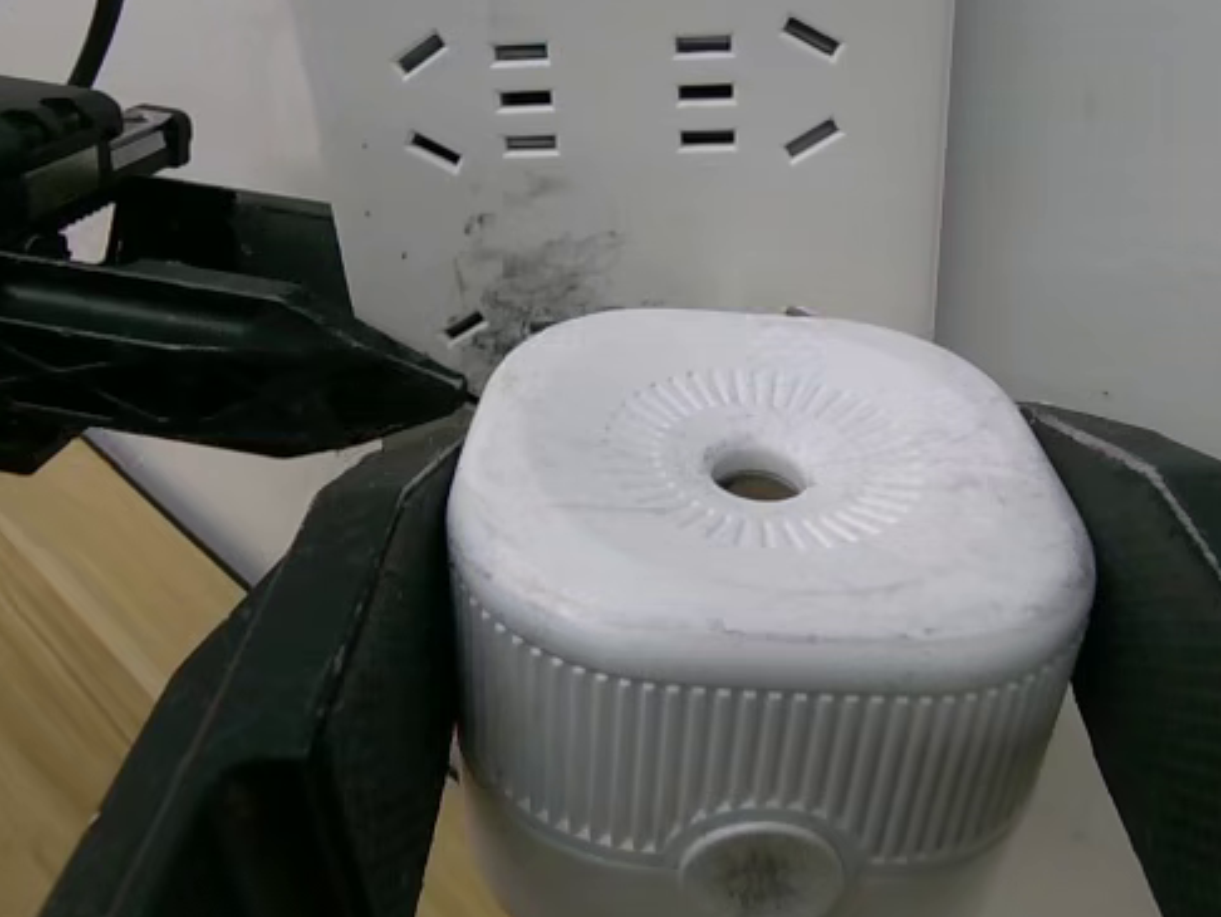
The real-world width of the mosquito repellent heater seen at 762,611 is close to 50 millimeters.
